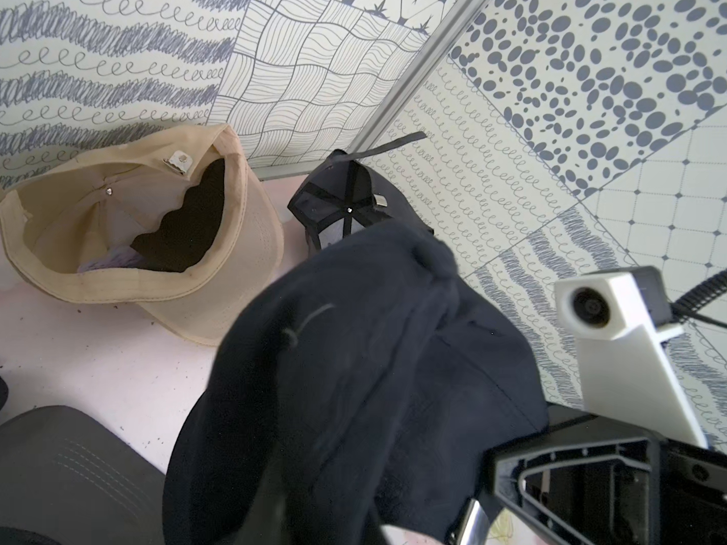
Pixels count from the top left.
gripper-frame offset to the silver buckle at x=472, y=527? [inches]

2.7 right; 3.1 down; 0.6 forward

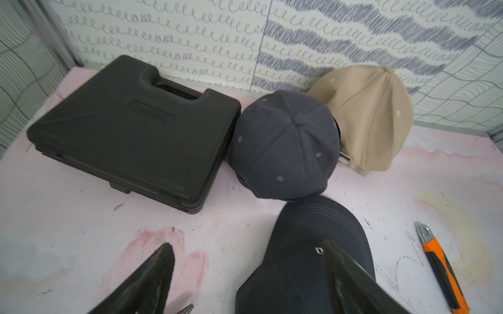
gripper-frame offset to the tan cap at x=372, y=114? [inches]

8.0 right; 0.4 up; 8.7 forward

